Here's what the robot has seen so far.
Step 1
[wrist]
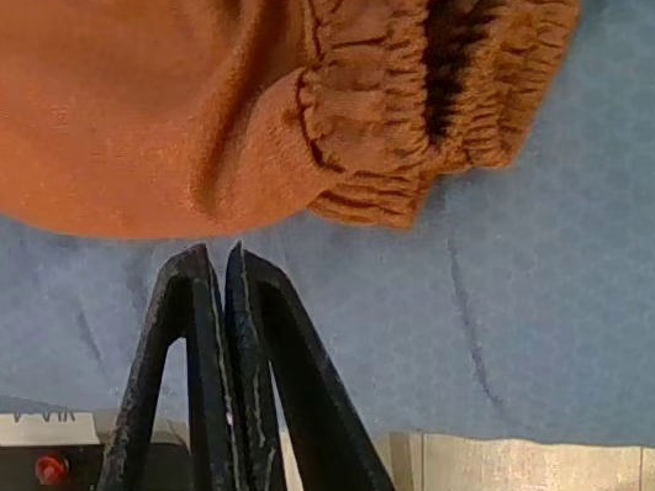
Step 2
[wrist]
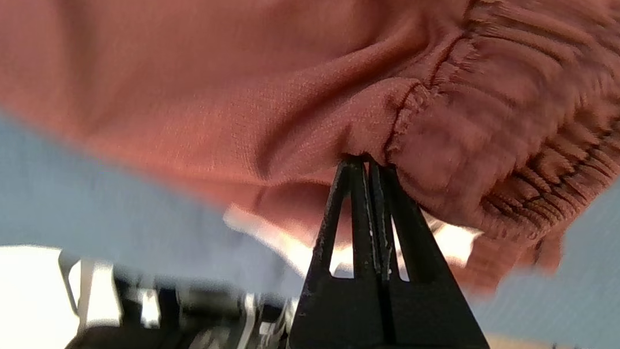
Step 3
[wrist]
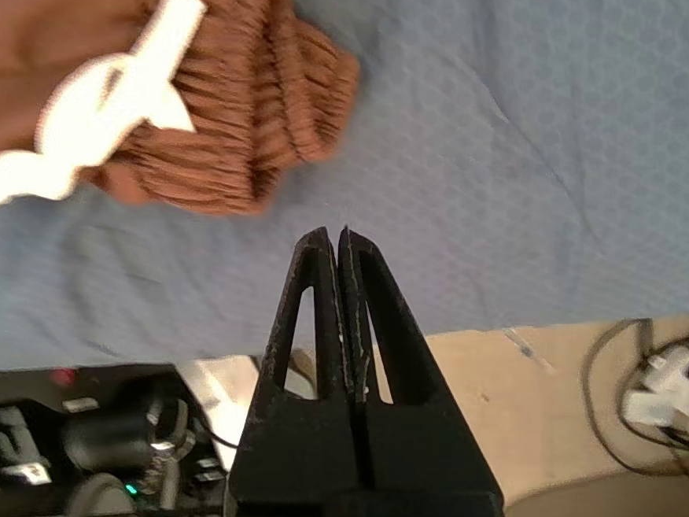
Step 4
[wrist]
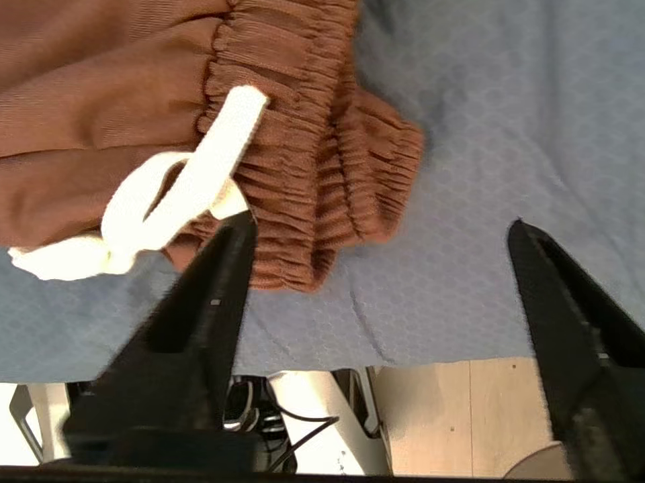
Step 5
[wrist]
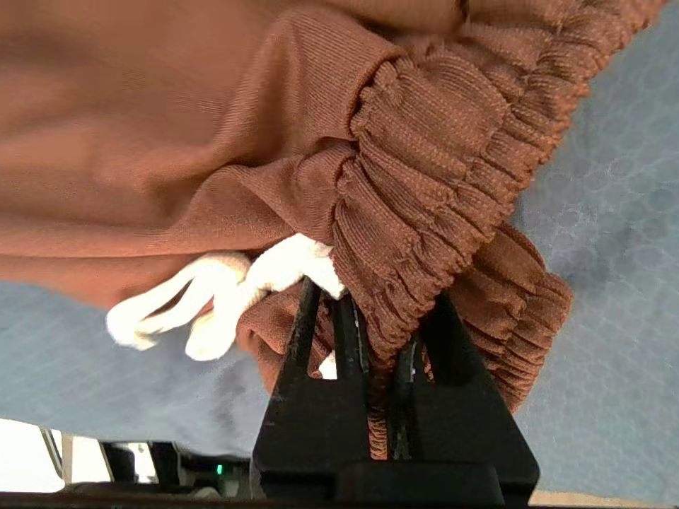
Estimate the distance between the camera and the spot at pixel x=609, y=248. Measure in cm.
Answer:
roughly 14.6 centimeters
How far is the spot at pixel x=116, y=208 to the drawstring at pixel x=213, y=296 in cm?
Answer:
roughly 4.1 centimeters
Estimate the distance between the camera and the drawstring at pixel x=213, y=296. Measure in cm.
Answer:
roughly 14.7 centimeters
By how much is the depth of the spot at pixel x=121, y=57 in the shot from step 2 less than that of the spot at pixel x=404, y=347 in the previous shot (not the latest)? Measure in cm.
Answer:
6.1 centimeters
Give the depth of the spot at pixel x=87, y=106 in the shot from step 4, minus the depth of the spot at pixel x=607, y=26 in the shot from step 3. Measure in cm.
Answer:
-5.8 centimeters
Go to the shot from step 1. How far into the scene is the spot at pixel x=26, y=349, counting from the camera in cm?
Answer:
roughly 30.3 centimeters
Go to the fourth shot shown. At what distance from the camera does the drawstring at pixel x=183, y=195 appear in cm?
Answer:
roughly 12.1 centimeters
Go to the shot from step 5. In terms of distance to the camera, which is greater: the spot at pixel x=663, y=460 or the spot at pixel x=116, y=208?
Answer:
the spot at pixel x=663, y=460
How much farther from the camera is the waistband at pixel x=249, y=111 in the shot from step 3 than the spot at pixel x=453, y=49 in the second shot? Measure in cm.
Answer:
2.2 centimeters
